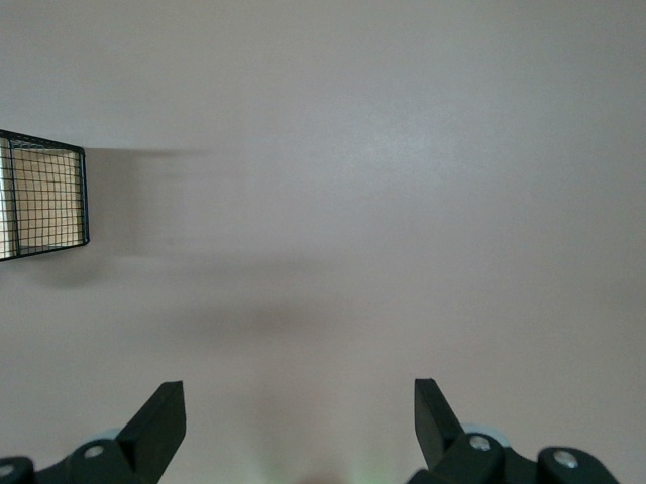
- what is distance of the rack seen at (40, 197) to the camera
- It's 593 millimetres away.
- Give the depth of the surface at (366, 146) relative to the camera.
- Close to 618 millimetres.
- Please give distance of the surface at (378, 396) from the surface at (539, 468).
- approx 615 millimetres
- Is the surface at (174, 276) farther from the camera than the surface at (539, 468), or is it the other way around?
- The farther one is the surface at (174, 276).
- How much distance separates the camera from the surface at (444, 49)?
- Estimated at 596 millimetres.
